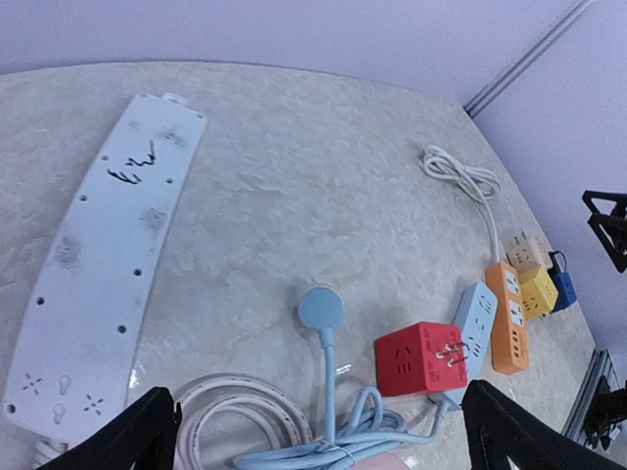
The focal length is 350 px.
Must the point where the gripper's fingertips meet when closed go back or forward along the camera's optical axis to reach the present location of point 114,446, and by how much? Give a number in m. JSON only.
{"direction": "back", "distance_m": 0.034}

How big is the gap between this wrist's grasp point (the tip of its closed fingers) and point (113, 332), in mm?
161

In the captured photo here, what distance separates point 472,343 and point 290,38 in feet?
1.495

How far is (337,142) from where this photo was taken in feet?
1.455

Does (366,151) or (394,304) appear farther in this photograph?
(366,151)

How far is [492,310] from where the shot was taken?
388 millimetres

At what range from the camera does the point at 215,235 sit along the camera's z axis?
294 millimetres

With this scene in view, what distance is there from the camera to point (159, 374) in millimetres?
217

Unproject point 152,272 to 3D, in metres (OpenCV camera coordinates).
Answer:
(-0.113, 0.026, 0.223)

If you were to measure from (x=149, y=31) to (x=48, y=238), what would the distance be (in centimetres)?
26.4

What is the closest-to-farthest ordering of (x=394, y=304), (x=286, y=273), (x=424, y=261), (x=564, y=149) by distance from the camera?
1. (x=286, y=273)
2. (x=394, y=304)
3. (x=424, y=261)
4. (x=564, y=149)

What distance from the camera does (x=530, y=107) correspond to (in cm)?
71.8

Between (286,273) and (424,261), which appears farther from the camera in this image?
(424,261)

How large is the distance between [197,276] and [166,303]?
0.035 m

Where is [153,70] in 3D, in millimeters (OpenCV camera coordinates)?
(-193, -197, 351)

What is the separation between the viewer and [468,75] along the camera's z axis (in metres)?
0.698

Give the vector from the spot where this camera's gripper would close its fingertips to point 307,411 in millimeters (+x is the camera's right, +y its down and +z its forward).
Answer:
(-7, 92, 162)

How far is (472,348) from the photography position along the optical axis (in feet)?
1.112

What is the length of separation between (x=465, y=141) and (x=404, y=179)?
30.6 centimetres

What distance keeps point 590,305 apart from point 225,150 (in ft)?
2.840

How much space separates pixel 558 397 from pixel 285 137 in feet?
1.929

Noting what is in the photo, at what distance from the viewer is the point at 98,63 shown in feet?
1.044

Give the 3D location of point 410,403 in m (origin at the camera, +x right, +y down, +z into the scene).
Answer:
(0.094, 0.165, 0.304)

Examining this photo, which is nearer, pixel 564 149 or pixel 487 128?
pixel 564 149

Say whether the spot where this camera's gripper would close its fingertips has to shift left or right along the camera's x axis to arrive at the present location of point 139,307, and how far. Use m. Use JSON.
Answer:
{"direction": "left", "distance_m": 0.118}

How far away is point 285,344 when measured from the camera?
0.910 ft

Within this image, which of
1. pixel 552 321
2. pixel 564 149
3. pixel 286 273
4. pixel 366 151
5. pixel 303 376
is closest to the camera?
pixel 303 376
